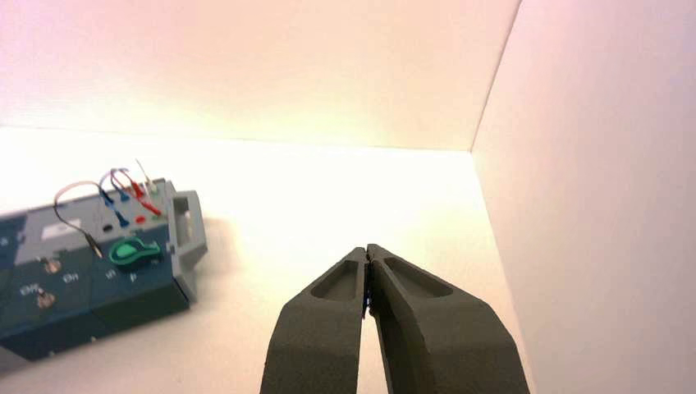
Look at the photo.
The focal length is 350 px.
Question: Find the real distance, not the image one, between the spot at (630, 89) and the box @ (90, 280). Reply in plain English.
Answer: About 654 mm, straight-line.

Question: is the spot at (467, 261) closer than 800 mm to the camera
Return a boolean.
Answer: true

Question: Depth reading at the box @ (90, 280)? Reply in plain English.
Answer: About 452 mm.

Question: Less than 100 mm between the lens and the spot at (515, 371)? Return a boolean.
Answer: true

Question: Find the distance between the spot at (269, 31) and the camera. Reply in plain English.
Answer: Roughly 632 mm from the viewpoint.

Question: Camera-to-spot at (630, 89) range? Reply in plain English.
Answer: It's roughly 332 mm from the lens.

